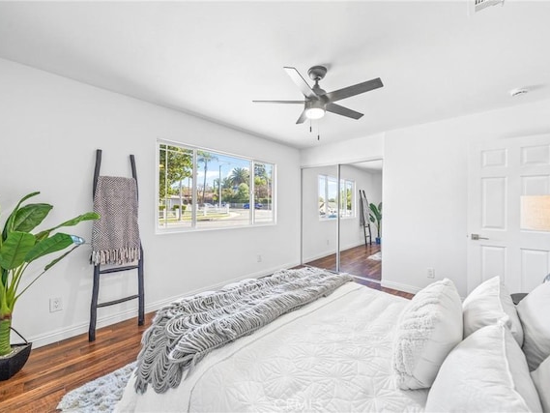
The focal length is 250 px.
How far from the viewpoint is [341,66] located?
2.09 meters

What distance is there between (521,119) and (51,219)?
5002 millimetres

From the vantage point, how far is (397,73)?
87.5 inches

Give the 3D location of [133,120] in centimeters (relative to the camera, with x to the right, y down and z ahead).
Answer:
(-157, -96, 284)

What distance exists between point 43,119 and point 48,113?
0.07 metres

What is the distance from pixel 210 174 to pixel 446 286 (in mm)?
3152

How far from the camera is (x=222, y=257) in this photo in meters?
3.75

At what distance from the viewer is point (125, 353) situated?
219cm

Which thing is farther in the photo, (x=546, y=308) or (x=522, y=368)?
(x=546, y=308)

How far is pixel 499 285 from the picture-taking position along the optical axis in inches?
51.4

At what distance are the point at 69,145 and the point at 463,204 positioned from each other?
4450mm

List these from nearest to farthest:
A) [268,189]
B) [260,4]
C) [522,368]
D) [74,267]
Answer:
[522,368]
[260,4]
[74,267]
[268,189]

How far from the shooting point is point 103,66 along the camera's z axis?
2178mm

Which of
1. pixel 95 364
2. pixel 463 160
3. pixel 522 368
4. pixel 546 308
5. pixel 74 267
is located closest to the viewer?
pixel 522 368

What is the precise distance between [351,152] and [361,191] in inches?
30.4

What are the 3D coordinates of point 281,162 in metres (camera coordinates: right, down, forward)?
(0.14, -0.83, 4.74)

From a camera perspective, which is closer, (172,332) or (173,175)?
(172,332)

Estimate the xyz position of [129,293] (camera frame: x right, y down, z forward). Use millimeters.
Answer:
(-1600, 955, 2794)

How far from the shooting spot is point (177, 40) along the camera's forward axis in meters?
1.82

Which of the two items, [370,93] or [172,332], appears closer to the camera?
[172,332]

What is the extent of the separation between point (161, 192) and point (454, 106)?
3.67m

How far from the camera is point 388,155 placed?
3818 millimetres

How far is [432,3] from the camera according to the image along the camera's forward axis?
4.79 feet
